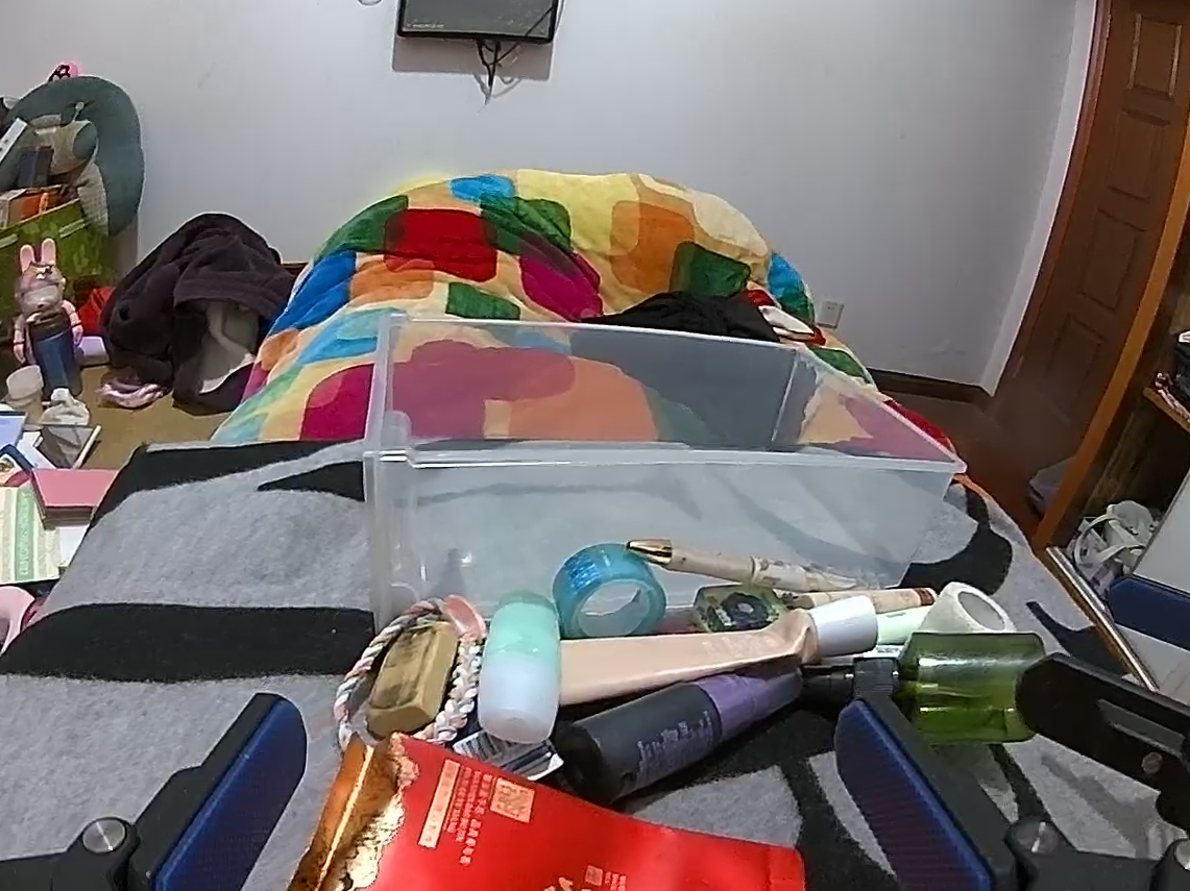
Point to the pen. (739, 565)
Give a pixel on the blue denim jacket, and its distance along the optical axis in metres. not in frame
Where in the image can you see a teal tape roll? (609, 591)
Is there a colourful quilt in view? yes
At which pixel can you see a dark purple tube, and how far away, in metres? (677, 732), 0.178 m
